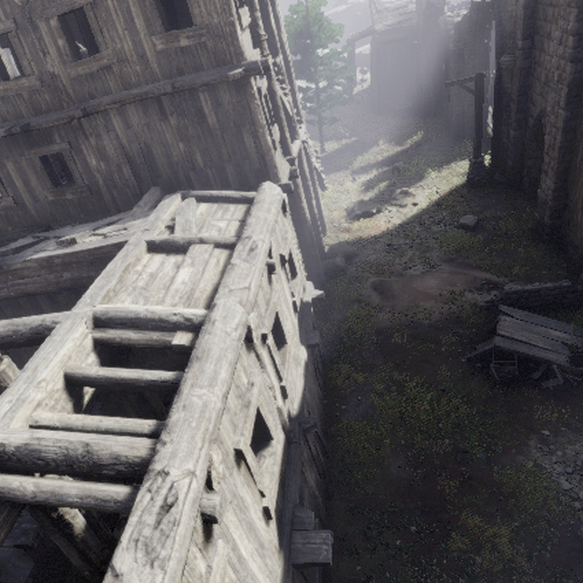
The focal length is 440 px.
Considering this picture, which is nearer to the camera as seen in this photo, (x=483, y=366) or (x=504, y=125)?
(x=483, y=366)

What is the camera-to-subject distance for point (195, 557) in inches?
144

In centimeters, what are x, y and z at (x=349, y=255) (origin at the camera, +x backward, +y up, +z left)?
(-1769, 139, -227)

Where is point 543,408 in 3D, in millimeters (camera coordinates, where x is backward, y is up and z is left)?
(-10623, -2812, -6017)

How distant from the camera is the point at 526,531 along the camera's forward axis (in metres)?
8.06

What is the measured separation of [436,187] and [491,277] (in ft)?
26.3

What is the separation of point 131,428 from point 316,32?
26.1 meters

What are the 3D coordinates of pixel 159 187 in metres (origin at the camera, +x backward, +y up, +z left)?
(-11.24, 2.65, 3.39)

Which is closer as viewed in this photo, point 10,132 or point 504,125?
point 10,132

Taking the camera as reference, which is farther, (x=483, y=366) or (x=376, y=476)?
(x=483, y=366)

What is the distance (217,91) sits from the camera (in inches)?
411

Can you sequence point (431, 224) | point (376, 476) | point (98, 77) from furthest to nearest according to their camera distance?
1. point (431, 224)
2. point (98, 77)
3. point (376, 476)

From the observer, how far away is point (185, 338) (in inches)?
233

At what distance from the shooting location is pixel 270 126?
458 inches

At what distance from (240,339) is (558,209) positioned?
14.5 metres

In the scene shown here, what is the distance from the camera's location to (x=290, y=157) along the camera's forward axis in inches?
516

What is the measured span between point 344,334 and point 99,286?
28.2 ft

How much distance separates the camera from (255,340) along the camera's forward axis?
20.1 ft

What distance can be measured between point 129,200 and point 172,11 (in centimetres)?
497

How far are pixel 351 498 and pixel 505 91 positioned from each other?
18.0 meters

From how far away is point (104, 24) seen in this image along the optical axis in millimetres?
9950

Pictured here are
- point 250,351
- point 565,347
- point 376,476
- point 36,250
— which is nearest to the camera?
point 250,351

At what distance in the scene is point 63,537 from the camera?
5.02 meters
